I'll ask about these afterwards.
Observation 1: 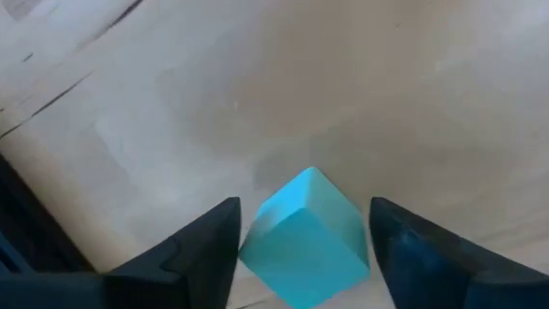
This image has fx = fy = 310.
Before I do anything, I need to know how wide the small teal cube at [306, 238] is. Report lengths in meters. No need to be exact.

0.04

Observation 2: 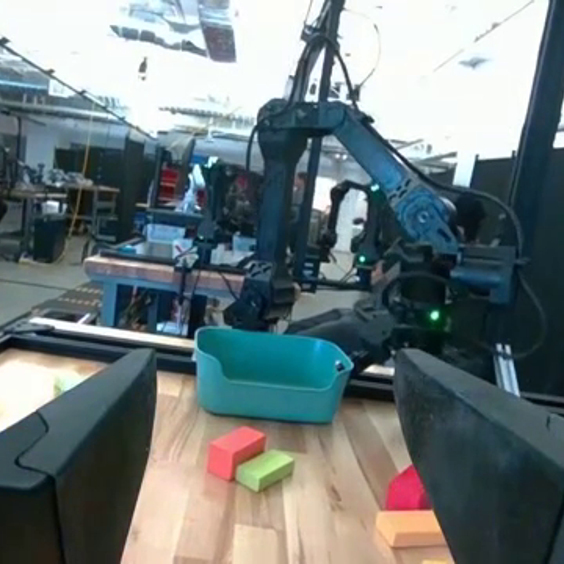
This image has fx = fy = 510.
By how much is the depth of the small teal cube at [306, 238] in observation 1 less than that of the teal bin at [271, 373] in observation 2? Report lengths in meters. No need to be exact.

0.65

